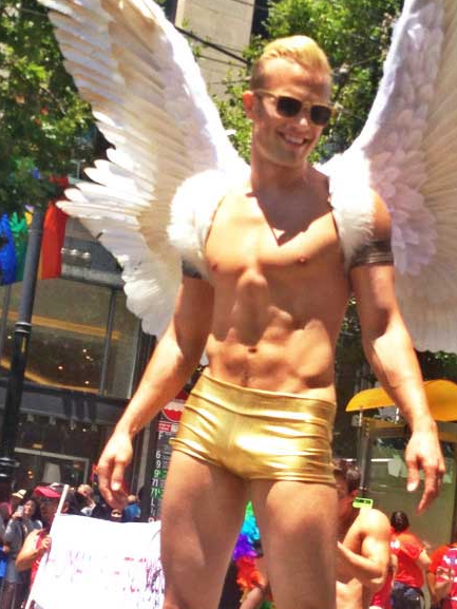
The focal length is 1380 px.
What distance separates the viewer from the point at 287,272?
354 centimetres

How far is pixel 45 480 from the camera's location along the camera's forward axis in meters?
24.2

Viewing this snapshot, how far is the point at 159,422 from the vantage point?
862 inches

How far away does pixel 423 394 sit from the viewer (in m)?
3.55

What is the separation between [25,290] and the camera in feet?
62.0

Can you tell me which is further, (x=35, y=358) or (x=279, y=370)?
(x=35, y=358)

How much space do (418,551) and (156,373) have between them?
947 centimetres

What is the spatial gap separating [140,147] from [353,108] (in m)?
17.5

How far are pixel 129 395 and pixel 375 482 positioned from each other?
10.1 m

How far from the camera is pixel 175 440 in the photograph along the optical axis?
362 centimetres

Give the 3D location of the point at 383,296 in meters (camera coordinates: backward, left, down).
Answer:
(-3.61, -0.40, -0.02)

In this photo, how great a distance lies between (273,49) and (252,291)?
665 millimetres

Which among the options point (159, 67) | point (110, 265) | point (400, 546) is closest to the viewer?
point (159, 67)

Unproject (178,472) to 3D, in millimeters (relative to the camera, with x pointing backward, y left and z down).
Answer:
(-3524, 127, 428)

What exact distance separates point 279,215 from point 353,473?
4.16m

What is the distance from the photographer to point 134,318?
2567 centimetres

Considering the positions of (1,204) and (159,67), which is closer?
(159,67)

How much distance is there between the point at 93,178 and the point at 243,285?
0.91 metres

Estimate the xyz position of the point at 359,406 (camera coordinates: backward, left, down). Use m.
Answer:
(-15.73, -1.49, 1.17)

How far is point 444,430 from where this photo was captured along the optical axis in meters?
15.5

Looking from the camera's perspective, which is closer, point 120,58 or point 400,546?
point 120,58

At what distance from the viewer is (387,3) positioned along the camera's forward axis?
69.8ft

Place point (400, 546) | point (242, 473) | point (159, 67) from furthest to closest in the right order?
point (400, 546) → point (159, 67) → point (242, 473)
